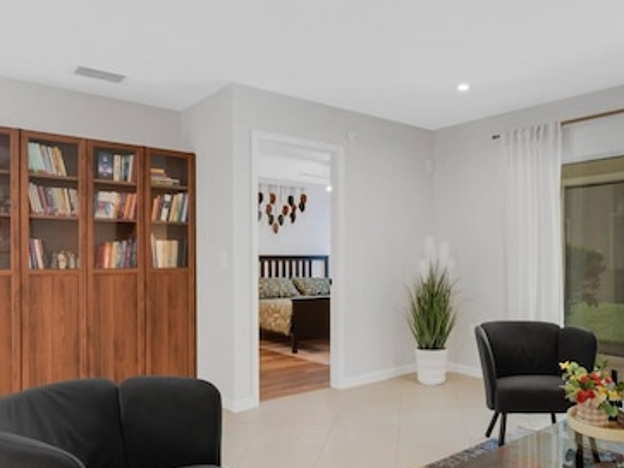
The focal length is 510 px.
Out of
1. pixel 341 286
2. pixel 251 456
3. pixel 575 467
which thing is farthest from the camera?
pixel 341 286

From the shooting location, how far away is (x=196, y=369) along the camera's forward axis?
460 centimetres

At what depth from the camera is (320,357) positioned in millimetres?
6107

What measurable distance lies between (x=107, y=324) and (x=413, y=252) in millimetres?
2887

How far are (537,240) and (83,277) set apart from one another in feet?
12.3

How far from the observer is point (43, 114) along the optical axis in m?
4.42

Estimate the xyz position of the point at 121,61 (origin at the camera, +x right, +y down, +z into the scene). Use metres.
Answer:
(-1.26, -1.17, 3.81)

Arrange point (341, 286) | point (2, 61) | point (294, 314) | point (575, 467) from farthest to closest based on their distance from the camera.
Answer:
1. point (294, 314)
2. point (341, 286)
3. point (2, 61)
4. point (575, 467)

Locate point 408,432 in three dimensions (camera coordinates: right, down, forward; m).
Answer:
(0.67, 1.38, 3.38)

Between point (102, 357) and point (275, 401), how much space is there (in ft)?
4.61

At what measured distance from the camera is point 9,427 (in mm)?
1737

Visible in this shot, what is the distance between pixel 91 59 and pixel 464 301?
3.75 meters

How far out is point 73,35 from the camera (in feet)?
11.2

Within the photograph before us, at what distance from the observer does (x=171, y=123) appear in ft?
16.4

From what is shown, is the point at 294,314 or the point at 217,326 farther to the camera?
the point at 294,314

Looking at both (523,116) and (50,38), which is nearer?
(50,38)

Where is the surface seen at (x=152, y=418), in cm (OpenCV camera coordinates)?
(-58, 70, 198)

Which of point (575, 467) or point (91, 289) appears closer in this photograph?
point (575, 467)

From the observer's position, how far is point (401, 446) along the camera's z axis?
10.3ft

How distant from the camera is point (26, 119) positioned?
4.35 metres

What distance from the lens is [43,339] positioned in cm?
410

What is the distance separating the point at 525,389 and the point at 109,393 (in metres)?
2.21

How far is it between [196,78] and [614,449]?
3.67 metres
